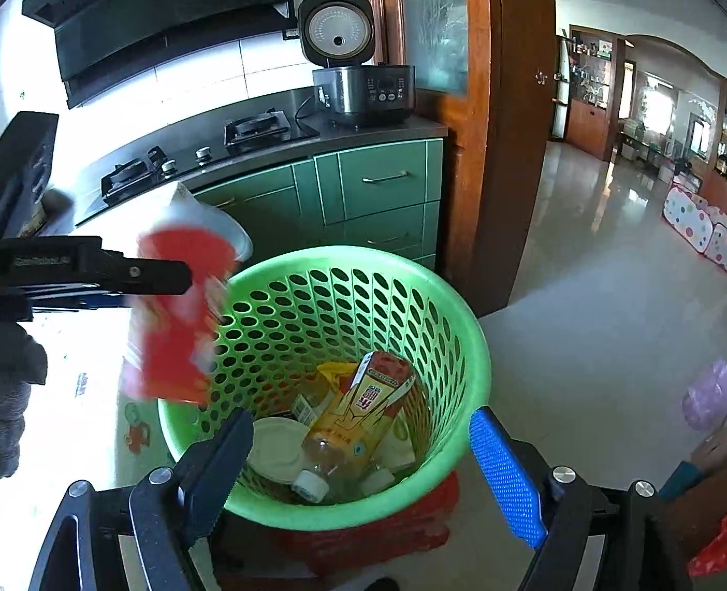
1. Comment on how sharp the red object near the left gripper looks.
It is blurry, while most of the rest of the scene is fairly sharp.
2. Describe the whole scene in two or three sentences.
A round green basket with holes in its sides holds a plastic bottle and other discarded-looking items in a kitchen, with black gripper parts reaching in from the edges. At the left, a black gripper is next to a blurry red object. Behind the basket are green cabinets with a stove and a dark cooker on the counter, and a wooden-framed doorway opens onto a shiny floor.
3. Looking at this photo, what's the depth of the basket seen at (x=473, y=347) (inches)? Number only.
9.1
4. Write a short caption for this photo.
Robot grippers around a green perforated basket in a kitchen.
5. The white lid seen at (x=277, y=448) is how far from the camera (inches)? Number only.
12.3
